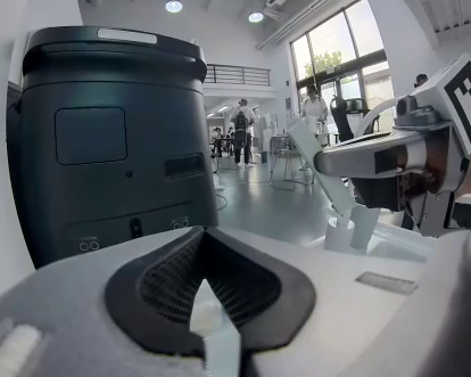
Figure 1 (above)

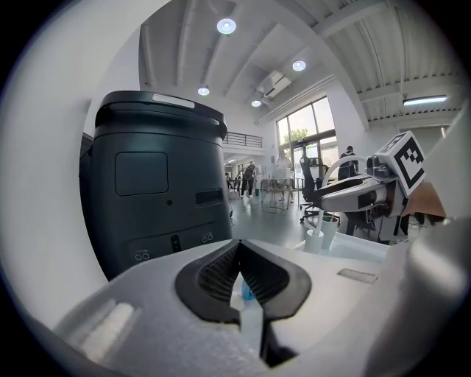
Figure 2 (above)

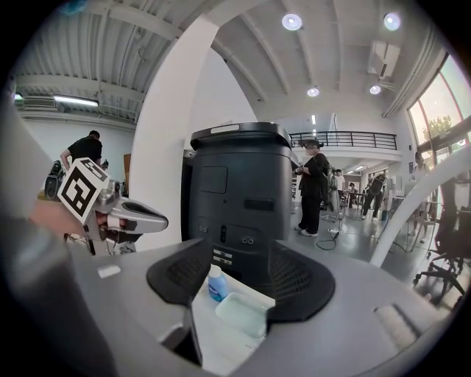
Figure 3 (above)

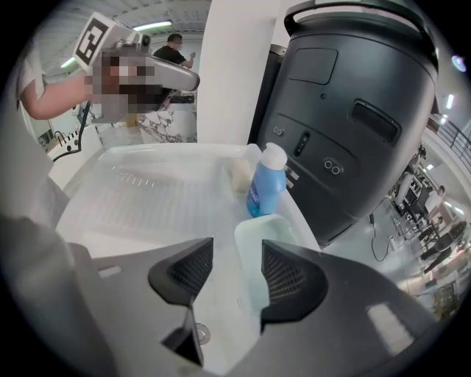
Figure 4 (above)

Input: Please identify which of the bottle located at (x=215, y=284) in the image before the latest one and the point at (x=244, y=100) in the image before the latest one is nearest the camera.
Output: bottle located at (x=215, y=284) in the image before the latest one
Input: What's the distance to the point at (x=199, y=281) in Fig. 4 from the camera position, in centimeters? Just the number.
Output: 8
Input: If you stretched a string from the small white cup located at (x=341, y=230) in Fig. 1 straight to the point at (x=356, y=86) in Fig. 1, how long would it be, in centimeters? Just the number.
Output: 552
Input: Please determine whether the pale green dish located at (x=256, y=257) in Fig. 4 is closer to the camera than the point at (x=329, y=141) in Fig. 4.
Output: yes
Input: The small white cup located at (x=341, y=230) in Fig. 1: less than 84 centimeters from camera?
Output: yes
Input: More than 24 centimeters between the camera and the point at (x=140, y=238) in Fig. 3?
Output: yes
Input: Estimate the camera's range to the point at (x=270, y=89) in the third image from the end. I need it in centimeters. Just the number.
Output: 391
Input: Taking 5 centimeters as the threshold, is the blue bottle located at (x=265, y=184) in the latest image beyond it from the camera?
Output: yes
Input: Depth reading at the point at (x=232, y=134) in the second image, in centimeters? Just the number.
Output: 583
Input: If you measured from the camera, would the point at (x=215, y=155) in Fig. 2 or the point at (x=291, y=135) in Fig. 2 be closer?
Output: point at (x=215, y=155) in Fig. 2
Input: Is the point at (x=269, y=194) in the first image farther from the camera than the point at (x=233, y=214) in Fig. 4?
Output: yes
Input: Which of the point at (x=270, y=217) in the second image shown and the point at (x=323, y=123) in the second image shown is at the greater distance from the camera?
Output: point at (x=323, y=123) in the second image shown
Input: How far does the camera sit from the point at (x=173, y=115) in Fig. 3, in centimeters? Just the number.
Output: 45
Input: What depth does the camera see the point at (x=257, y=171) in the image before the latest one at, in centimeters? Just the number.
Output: 44
